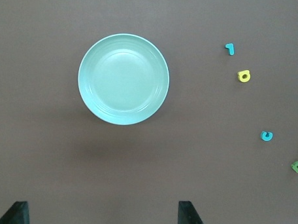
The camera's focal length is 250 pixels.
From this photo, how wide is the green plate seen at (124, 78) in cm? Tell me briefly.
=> Probably around 19.9 centimetres.
